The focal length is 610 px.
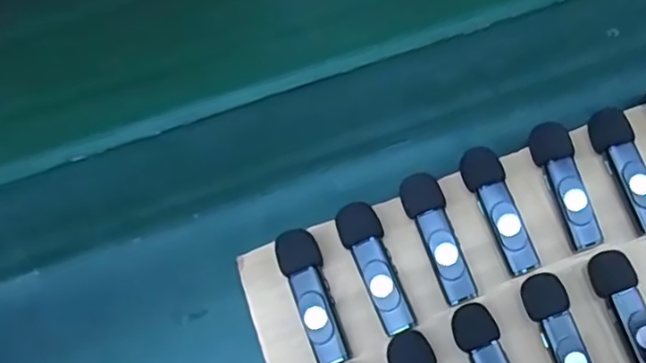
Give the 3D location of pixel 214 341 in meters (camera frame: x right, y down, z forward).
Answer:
(-0.049, 0.075, 0.295)

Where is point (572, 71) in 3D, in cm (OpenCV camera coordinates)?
(13.1, -5.8, 30.9)

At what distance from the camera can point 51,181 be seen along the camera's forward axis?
0.346 m

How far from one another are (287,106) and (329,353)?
0.139m

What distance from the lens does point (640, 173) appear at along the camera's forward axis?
271 mm

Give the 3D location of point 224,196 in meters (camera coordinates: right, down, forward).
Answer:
(-0.048, 0.008, 0.326)

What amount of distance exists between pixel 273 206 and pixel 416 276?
0.083 m

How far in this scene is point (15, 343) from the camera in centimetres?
31.0

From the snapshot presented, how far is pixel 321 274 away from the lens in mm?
283

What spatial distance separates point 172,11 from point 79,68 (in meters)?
0.067

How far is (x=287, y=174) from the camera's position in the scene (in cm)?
32.7

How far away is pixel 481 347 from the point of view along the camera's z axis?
0.259 m

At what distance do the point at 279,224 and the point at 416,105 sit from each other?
0.095m

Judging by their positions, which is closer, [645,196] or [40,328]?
[645,196]

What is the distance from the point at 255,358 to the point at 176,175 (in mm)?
106

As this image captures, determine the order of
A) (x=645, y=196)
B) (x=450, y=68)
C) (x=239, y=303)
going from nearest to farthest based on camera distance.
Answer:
(x=645, y=196)
(x=239, y=303)
(x=450, y=68)

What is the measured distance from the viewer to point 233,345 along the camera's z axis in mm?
293

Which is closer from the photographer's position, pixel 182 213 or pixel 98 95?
pixel 182 213

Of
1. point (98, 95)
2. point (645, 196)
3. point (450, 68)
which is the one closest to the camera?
point (645, 196)

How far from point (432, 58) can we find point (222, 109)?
117 millimetres

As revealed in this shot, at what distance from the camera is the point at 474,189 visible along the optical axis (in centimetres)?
28.7

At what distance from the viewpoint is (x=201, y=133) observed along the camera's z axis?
0.346 m

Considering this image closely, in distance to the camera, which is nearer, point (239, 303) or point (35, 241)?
point (239, 303)
